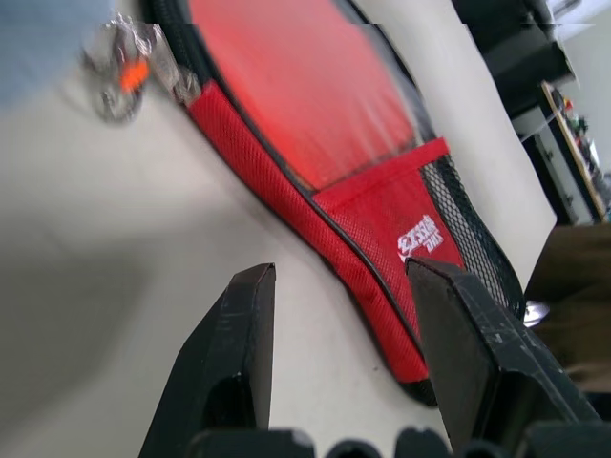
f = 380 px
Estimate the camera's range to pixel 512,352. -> The range from the camera to pixel 512,352 is 2.5 in.
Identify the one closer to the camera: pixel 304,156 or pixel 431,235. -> From the camera's viewpoint, the closer of pixel 304,156 and pixel 431,235 is pixel 304,156.
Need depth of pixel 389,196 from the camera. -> In this image, the depth of pixel 389,196 is roughly 7.9 in.
